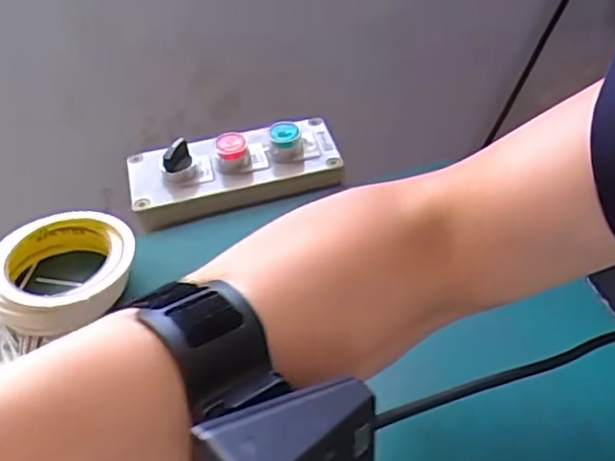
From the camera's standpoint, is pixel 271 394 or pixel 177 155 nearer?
pixel 271 394

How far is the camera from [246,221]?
53.1 centimetres

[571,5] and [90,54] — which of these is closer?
[90,54]

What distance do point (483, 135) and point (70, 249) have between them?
43.64 inches

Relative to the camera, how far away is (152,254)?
0.50m

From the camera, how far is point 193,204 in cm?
52.7

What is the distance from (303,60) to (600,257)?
2.970 ft

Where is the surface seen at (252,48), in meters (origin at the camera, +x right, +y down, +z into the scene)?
(-0.084, -0.278, 1.000)

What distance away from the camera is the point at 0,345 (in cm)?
44.0

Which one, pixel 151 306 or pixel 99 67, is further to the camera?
pixel 99 67

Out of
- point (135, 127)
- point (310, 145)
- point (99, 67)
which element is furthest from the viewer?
point (135, 127)

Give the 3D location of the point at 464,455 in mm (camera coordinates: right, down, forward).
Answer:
(89, 128, 371)

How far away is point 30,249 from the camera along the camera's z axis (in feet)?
1.58

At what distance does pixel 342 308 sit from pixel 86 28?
2.172 feet

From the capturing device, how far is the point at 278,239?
10.67 inches

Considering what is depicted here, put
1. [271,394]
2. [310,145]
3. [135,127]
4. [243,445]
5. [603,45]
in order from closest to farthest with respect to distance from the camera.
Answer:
[243,445] → [271,394] → [310,145] → [135,127] → [603,45]

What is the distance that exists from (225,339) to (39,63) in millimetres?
795

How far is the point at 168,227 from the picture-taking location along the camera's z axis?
526mm

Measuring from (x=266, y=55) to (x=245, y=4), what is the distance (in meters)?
0.22

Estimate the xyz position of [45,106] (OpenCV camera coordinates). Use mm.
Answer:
(-401, -190, 1004)

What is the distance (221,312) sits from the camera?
8.90 inches

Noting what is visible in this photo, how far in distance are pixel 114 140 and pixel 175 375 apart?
3.135 feet

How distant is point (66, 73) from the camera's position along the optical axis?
36.15 inches
